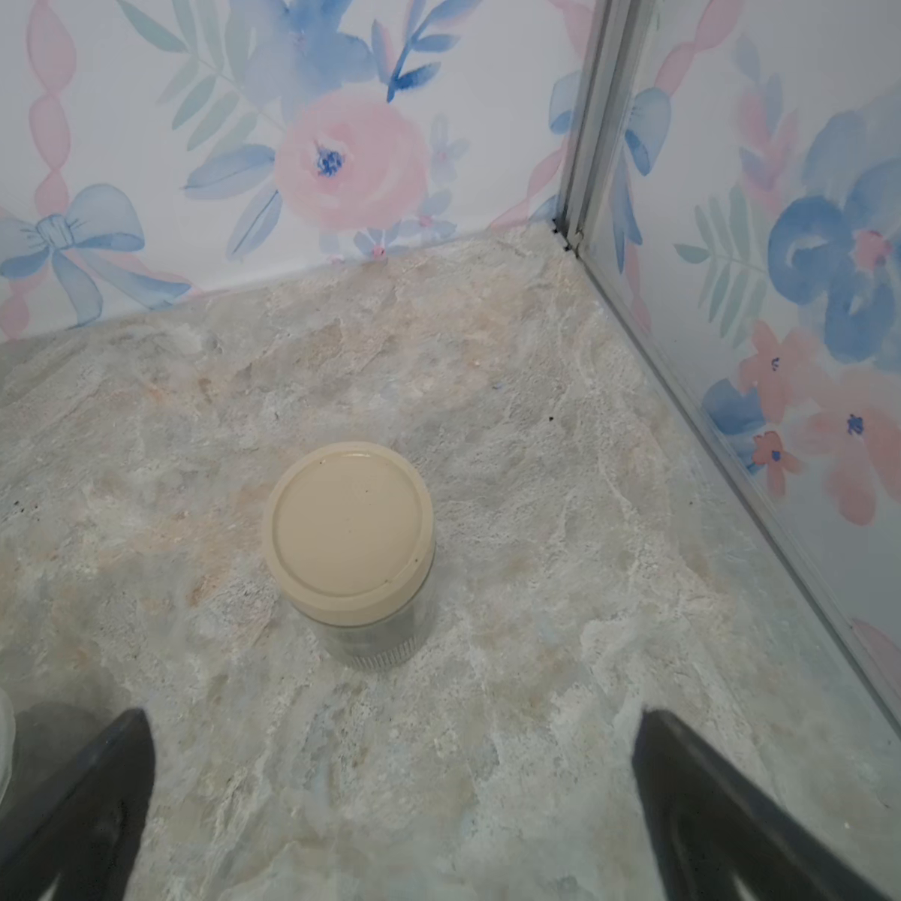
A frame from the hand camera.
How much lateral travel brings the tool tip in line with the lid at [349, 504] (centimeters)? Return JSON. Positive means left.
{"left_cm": 2.9}

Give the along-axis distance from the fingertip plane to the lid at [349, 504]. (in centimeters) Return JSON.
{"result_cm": 14.0}

